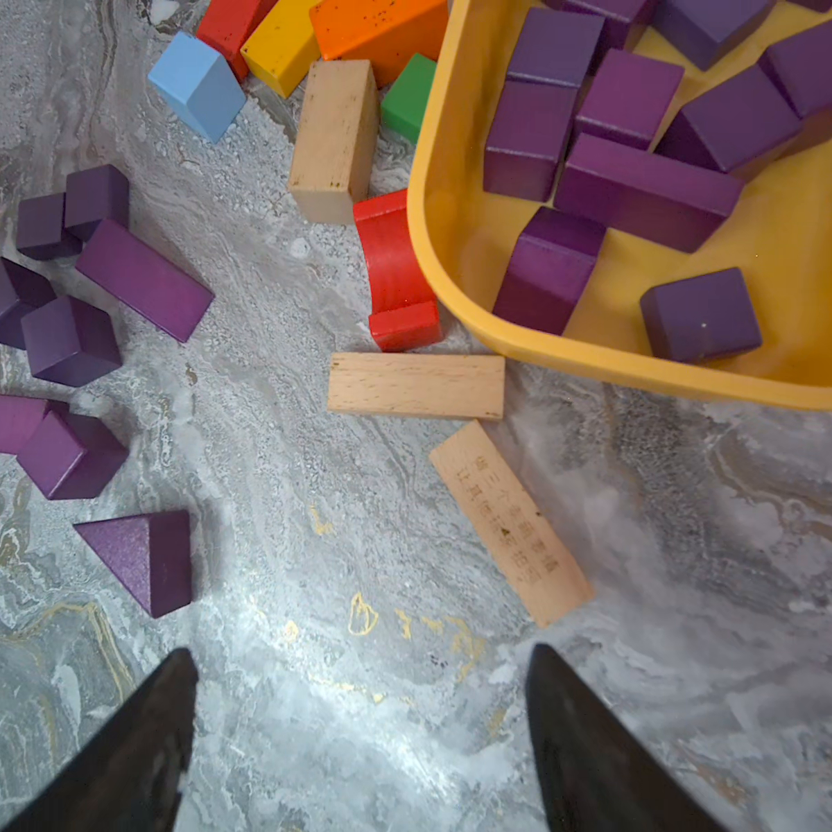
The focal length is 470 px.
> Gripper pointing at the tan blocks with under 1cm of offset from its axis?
no
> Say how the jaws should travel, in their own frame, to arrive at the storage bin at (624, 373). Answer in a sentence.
The arm brings its fingertips to the storage bin by translating the gripper 7.6cm right, 3.7cm up and 6.1cm forward.
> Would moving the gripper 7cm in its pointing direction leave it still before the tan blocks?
yes
